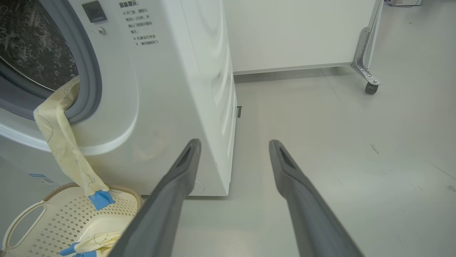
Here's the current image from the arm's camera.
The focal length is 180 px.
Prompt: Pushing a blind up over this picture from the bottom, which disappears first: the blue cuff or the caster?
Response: the blue cuff

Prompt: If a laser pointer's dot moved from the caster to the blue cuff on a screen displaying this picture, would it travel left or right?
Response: left

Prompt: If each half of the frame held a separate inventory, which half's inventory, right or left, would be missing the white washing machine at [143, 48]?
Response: right

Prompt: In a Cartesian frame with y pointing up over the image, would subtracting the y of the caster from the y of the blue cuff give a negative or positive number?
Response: negative

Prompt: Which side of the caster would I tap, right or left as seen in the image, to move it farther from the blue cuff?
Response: left

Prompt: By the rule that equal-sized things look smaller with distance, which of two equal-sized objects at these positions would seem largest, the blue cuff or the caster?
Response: the blue cuff

